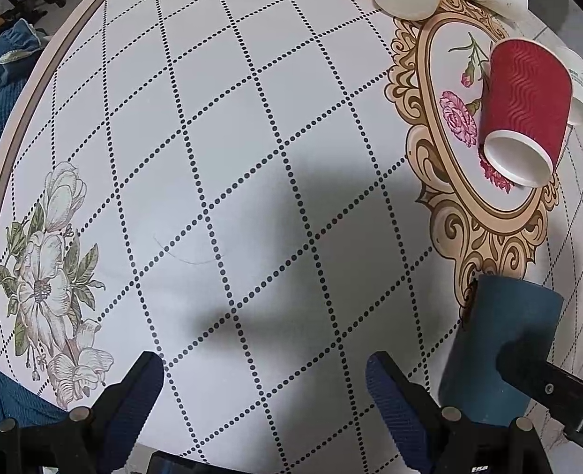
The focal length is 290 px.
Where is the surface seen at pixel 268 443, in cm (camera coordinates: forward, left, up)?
(35.6, 2.9, -31.3)

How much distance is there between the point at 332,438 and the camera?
1.196ft

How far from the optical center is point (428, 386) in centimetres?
38.4

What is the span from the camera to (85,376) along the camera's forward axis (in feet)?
1.120

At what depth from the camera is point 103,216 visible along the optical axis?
1.210ft

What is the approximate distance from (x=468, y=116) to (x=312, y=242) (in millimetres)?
389

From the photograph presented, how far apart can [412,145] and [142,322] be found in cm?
49.0

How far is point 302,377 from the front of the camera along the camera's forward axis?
370 mm

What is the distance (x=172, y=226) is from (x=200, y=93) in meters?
0.216

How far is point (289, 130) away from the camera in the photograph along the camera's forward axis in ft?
1.313

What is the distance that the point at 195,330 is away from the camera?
36.4 centimetres

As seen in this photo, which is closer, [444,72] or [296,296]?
[296,296]

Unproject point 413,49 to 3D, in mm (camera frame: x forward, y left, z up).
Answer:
(433, -241, 368)

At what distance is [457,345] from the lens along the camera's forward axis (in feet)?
1.292

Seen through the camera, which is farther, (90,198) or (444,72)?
(444,72)

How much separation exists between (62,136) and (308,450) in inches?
26.99

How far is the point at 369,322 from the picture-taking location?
0.385 meters

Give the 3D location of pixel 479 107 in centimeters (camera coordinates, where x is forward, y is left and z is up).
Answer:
(43.5, -37.1, 26.5)

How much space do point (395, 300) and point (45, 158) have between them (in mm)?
643

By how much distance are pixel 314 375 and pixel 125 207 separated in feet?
1.213
